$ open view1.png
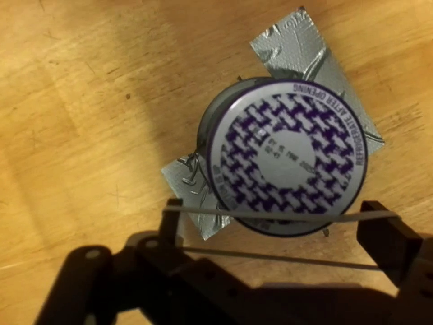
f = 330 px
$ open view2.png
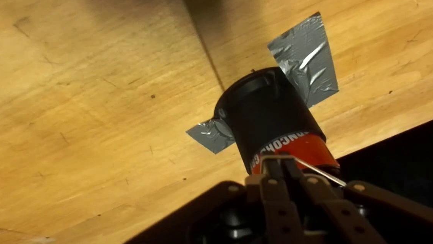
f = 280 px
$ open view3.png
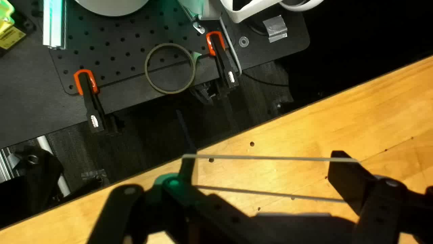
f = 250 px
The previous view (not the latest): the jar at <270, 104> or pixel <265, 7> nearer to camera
pixel <265, 7>
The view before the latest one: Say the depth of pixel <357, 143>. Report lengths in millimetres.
471 mm
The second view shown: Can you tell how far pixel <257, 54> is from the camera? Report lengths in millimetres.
248 mm
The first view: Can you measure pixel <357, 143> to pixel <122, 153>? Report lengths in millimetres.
189 mm
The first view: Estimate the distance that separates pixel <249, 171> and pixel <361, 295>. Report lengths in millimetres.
77 mm
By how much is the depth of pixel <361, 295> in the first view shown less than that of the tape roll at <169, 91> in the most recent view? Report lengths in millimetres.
348 mm
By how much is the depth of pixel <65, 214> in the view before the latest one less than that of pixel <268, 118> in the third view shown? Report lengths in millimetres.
1159 mm
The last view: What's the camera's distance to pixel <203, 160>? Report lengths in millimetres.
444 mm
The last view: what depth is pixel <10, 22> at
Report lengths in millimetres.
373 mm
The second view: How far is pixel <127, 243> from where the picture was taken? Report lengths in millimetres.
89 mm
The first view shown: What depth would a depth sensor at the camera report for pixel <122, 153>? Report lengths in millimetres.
278 mm
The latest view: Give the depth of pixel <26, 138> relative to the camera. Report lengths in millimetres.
413 mm
